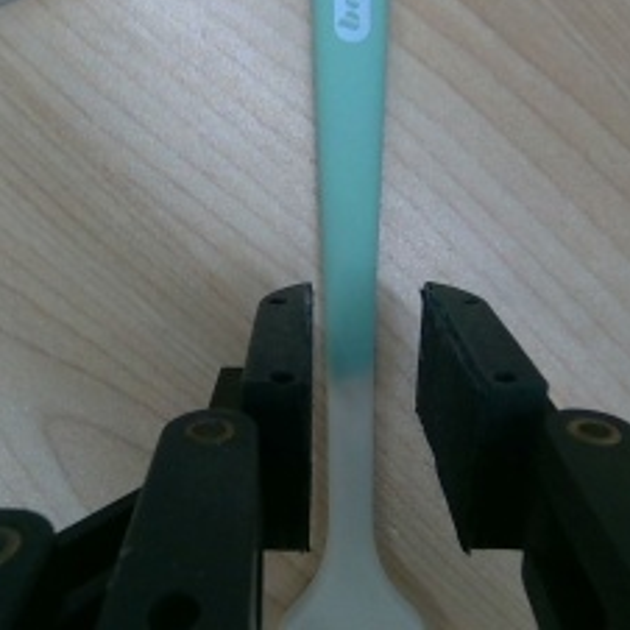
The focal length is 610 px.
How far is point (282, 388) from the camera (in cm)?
7.3
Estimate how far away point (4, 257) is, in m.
0.12
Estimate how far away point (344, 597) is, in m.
0.11
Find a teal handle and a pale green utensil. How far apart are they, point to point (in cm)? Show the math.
Teal handle: at (352, 291), depth ≈ 11.7 cm
Pale green utensil: at (352, 597), depth ≈ 11.3 cm
Offset across the image ≈ 5.7 cm
Depth offset = 11.7 - 11.3 = 0.4 cm
Straight-line distance = sqrt(offset across the image^2 + depth offset^2) = sqrt(5.7^2 + 0.4^2) = 5.7 cm
